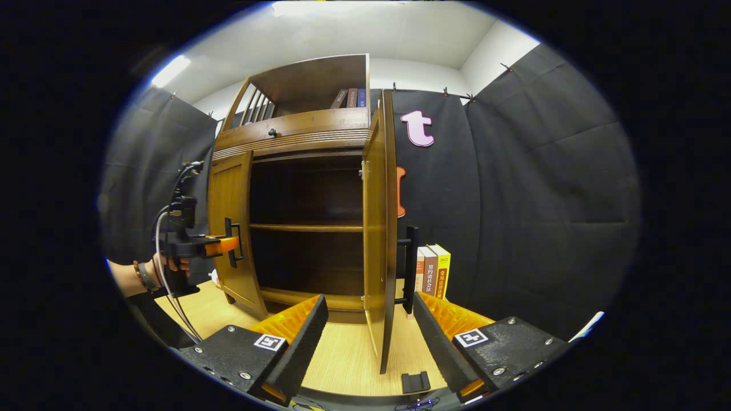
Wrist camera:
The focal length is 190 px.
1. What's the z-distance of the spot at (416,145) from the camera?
40.7in.
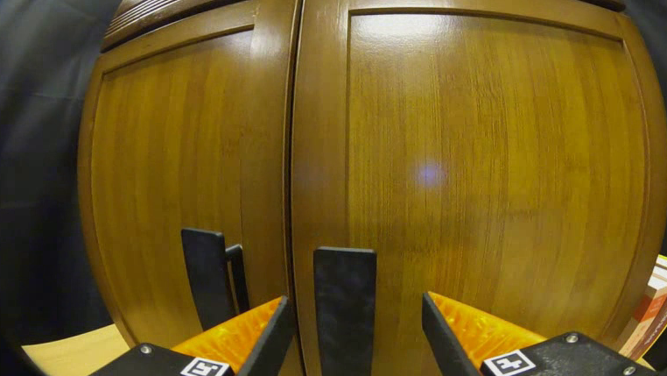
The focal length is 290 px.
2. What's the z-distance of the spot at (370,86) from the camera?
6.4in.
